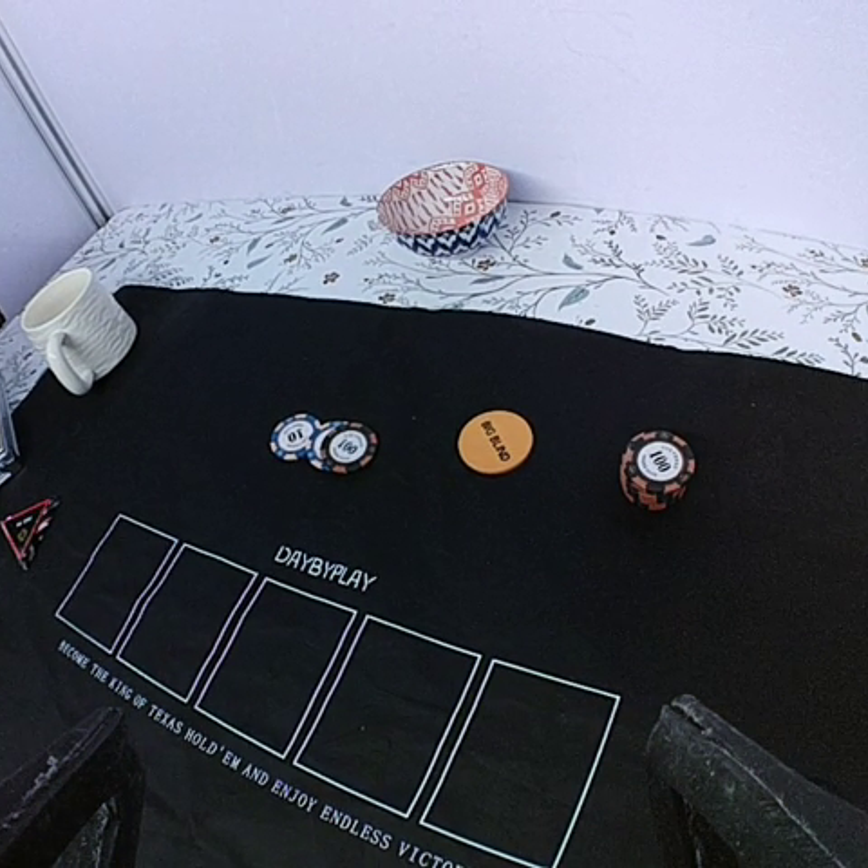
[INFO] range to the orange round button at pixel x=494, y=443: 15.4 inches
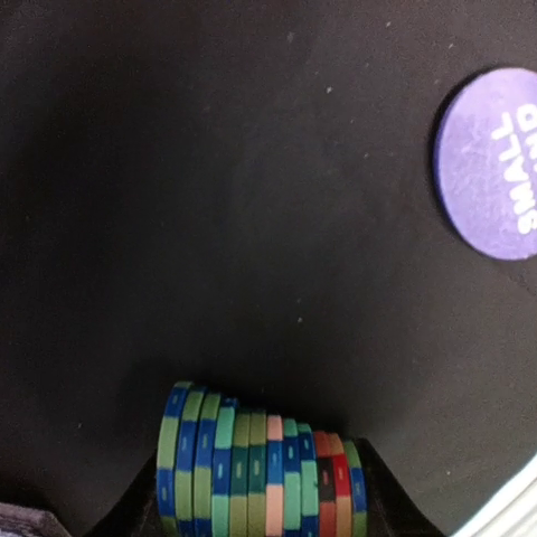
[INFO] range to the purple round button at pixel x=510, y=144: 3.0 inches
